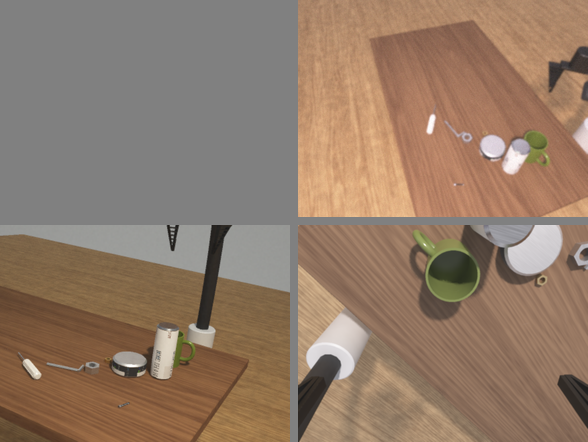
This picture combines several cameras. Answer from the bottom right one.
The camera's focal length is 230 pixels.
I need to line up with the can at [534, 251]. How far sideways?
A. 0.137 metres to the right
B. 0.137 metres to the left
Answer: A
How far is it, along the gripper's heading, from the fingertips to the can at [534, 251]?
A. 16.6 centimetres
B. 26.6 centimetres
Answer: B
